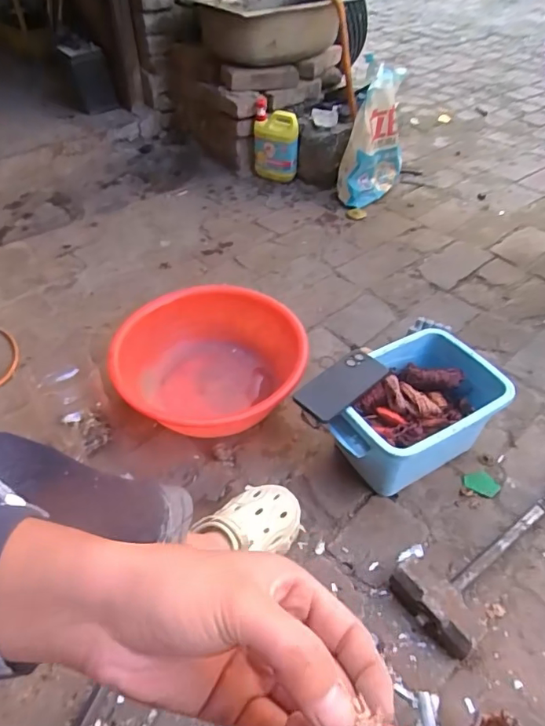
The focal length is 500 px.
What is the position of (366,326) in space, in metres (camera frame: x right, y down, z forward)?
(0.210, -0.083, 1.113)

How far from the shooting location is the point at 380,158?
4.732ft

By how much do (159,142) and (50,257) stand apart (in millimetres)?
726

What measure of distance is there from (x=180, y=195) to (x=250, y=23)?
1.724ft

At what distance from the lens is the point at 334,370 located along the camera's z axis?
806 mm

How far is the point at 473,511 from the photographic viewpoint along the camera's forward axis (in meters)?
0.80

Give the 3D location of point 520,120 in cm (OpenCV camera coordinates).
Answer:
(94.2, -92.4, 187.7)

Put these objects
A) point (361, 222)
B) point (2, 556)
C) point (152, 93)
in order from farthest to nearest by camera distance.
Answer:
1. point (152, 93)
2. point (361, 222)
3. point (2, 556)

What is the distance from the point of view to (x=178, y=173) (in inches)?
66.59

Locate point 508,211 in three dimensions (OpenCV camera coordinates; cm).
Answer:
(67.7, -43.6, 142.3)

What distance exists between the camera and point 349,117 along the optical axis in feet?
4.91

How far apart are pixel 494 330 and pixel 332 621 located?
985 mm

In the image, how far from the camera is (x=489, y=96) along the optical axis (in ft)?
6.84

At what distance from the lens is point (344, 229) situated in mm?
1391

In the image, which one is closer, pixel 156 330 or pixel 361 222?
pixel 156 330

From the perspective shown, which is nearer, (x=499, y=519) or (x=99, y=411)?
(x=499, y=519)

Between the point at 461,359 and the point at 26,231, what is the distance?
4.244 feet

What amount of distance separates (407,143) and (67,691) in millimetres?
1839

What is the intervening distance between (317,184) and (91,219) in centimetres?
72.0

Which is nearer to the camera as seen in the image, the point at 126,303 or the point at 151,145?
the point at 126,303

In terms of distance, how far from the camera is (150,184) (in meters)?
1.66

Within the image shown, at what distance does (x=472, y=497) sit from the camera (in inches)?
32.07

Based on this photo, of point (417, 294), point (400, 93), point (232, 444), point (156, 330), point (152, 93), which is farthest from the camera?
point (400, 93)
